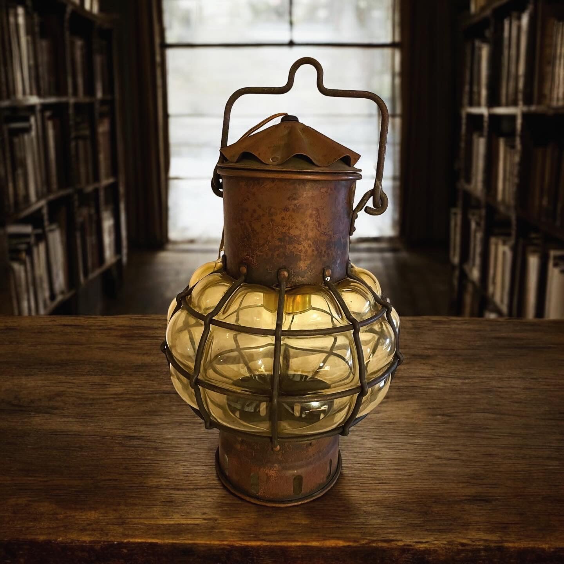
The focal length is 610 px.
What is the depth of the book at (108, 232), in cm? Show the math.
Endpoints: (107, 209), (110, 261)
True size ≈ 34.3 cm
Size in pixels = √((110 − 107)² + (261 − 209)²) = 52 px
Distance = focal length × true size / size in pixels = 610 × 34.3 / 52 = 402.4 cm
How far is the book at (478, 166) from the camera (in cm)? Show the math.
Endpoints: (479, 132), (476, 192)
True size ≈ 31.4 cm
Size in pixels = √((479 − 476)² + (192 − 132)²) = 60 px
Distance = focal length × true size / size in pixels = 610 × 31.4 / 60 = 319.2 cm
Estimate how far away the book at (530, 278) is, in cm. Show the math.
Endpoints: (533, 247), (529, 319)
True size ≈ 28.5 cm
Size in pixels = √((533 − 529)² + (319 − 247)²) = 72 px
Distance = focal length × true size / size in pixels = 610 × 28.5 / 72 = 241.5 cm
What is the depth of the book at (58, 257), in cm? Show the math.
Endpoints: (52, 225), (61, 297)
True size ≈ 35.0 cm
Size in pixels = √((61 − 52)² + (297 − 225)²) = 73 px
Distance = focal length × true size / size in pixels = 610 × 35.0 / 73 = 292.5 cm
